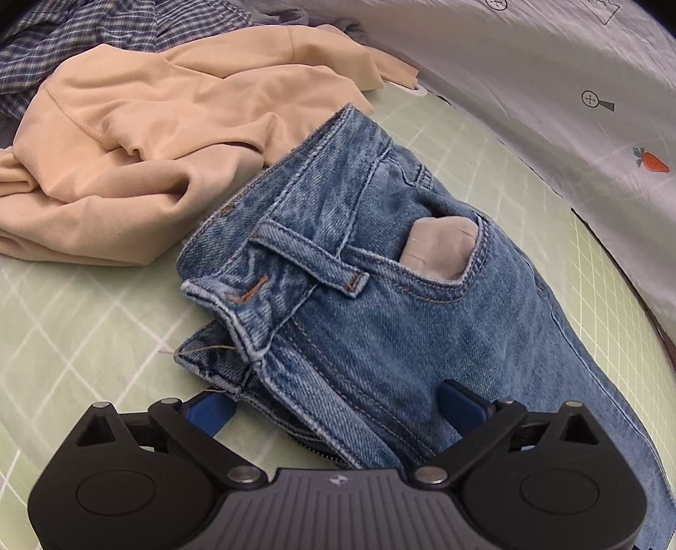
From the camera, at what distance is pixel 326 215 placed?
0.137m

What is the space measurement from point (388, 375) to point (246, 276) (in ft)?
0.224

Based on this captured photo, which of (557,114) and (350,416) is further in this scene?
(557,114)

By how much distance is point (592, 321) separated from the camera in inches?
11.25

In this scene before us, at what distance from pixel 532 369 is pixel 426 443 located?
10.8 centimetres

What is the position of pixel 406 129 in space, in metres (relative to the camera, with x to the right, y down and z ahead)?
(0.072, -0.190, 0.297)

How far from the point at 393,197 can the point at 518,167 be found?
0.339 metres

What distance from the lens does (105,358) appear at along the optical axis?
13.0 centimetres

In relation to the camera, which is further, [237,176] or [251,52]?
[251,52]

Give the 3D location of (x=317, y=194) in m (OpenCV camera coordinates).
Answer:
(-0.010, -0.051, 0.139)

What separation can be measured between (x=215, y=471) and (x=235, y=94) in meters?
0.255

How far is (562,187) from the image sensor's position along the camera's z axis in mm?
374

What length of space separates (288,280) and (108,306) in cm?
11.0

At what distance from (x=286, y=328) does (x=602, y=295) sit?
43.7 centimetres

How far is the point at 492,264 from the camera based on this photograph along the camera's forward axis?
6.26 inches

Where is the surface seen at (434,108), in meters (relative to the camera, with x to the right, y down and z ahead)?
(0.128, -0.262, 0.347)

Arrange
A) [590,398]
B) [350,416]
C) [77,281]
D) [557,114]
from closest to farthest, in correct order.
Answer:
[350,416], [77,281], [590,398], [557,114]

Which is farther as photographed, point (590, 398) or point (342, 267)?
point (590, 398)

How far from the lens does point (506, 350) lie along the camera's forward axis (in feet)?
0.514

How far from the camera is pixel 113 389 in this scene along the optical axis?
126 millimetres

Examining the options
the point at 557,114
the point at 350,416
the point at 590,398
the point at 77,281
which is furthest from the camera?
the point at 557,114

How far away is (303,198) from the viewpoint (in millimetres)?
136

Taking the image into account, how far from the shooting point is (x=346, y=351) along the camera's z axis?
11.9cm
